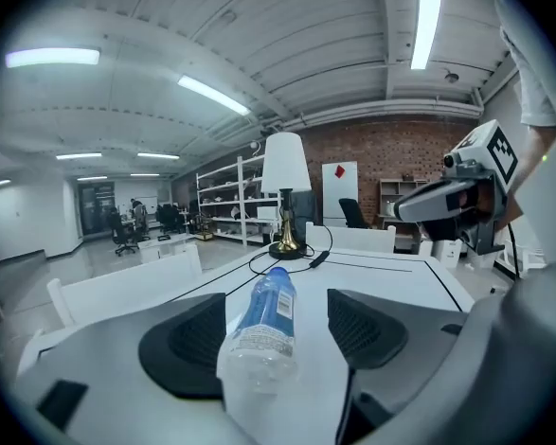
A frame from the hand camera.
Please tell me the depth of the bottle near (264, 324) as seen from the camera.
Looks like 0.12 m.
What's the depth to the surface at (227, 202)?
Estimated at 3.35 m.
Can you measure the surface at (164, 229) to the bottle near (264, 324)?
Roughly 6.25 m in a straight line.
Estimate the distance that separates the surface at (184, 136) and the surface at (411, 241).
About 5.64 m.
